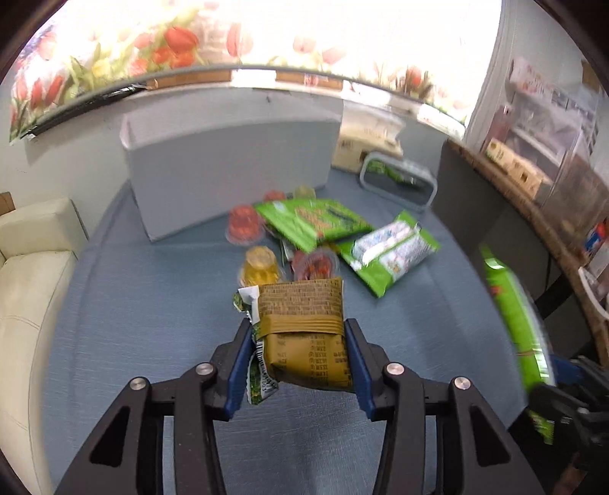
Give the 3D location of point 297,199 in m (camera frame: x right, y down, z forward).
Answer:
(-0.004, -0.076, 0.271)

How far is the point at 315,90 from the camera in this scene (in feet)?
1.591

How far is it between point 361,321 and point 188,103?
42.2cm

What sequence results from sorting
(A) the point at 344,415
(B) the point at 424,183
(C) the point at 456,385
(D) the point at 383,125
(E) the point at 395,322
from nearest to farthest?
(C) the point at 456,385, (A) the point at 344,415, (E) the point at 395,322, (B) the point at 424,183, (D) the point at 383,125

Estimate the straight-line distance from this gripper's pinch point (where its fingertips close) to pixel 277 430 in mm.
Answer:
87

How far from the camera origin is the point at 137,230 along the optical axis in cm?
24.0

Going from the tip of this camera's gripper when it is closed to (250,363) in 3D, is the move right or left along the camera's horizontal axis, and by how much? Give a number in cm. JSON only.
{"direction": "left", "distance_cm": 2.3}

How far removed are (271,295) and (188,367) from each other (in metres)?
0.109

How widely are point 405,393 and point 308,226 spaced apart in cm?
17.7

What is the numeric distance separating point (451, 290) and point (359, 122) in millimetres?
339

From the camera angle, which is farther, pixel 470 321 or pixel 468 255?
pixel 468 255

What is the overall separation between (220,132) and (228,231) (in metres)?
0.113

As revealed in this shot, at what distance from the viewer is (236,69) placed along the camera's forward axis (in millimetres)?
364

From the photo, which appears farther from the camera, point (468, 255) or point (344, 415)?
point (468, 255)

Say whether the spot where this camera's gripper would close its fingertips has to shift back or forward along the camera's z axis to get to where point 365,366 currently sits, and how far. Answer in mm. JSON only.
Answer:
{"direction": "back", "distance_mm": 55}

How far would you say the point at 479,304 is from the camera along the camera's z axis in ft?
0.823

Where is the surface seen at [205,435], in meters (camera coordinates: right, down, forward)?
(-0.025, 0.044, 0.045)

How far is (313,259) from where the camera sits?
0.678 ft

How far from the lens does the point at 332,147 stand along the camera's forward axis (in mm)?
322

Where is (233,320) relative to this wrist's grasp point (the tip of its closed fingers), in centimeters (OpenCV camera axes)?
(-5.8, 1.4, 6.2)

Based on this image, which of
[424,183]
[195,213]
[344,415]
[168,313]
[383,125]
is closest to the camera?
[344,415]

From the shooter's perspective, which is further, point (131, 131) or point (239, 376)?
point (131, 131)

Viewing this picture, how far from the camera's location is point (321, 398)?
15.9cm

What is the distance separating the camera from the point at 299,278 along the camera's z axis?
0.209 m

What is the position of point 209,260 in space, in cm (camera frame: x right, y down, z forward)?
(-9.5, -0.3, 23.1)

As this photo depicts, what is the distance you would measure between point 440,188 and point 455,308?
67.8 cm

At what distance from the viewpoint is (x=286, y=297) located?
0.111 m
